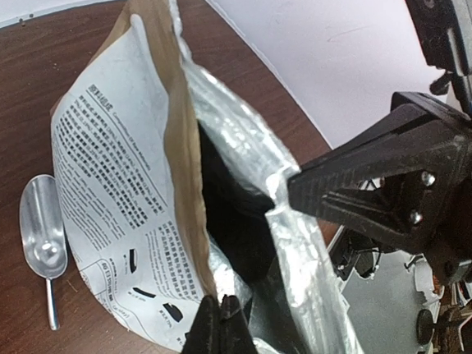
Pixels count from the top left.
Question: Which way to the metal scoop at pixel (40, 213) from the tool tip, left or right?
Answer: Left

Question: if the hand moves 4 inches straight ahead, does it still fall short of the metal scoop
Return a boolean.
Answer: True

